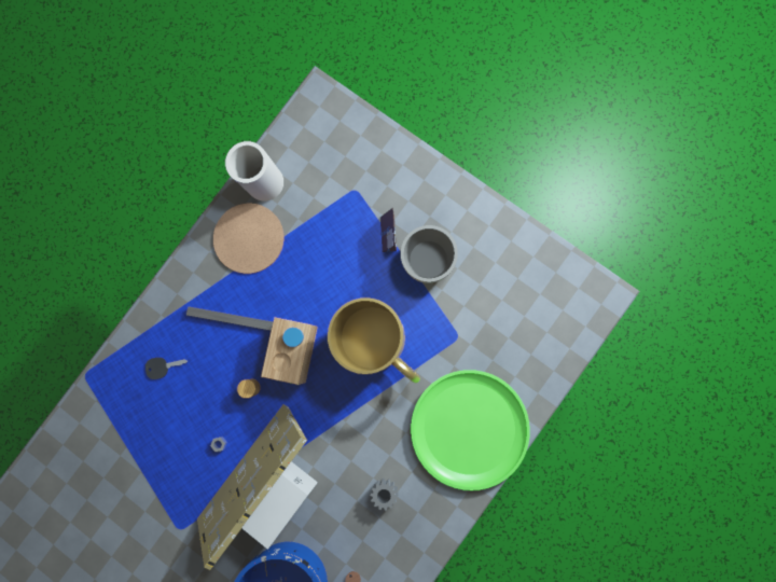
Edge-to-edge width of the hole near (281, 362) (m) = 0.023
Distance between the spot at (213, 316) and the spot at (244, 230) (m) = 0.117
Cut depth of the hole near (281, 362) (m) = 0.005
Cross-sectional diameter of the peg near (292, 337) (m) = 0.023
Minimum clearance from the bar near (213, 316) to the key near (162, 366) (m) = 0.056
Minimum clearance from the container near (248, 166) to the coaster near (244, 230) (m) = 0.006
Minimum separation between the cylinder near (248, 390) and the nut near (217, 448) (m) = 0.059
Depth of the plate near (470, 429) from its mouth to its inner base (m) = 0.010
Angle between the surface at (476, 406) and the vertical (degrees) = 90
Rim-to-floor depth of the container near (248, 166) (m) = 0.083
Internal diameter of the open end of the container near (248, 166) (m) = 0.041
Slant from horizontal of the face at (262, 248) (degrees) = 0
